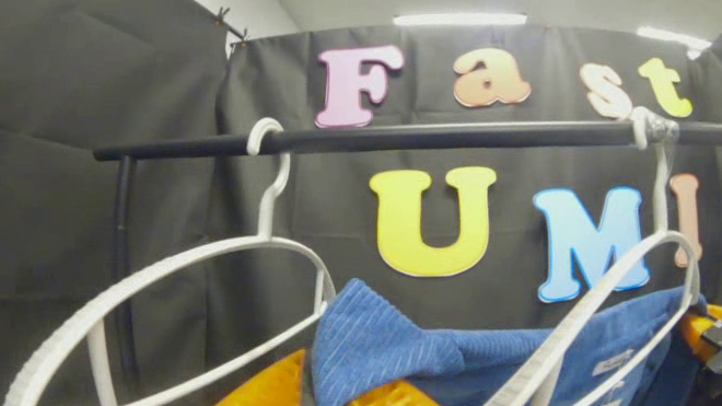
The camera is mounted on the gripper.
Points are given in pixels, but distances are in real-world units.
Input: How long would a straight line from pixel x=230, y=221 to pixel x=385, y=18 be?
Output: 2555 millimeters
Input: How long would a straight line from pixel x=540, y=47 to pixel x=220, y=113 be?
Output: 1153 millimeters
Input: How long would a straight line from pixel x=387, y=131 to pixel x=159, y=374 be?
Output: 1016 millimeters
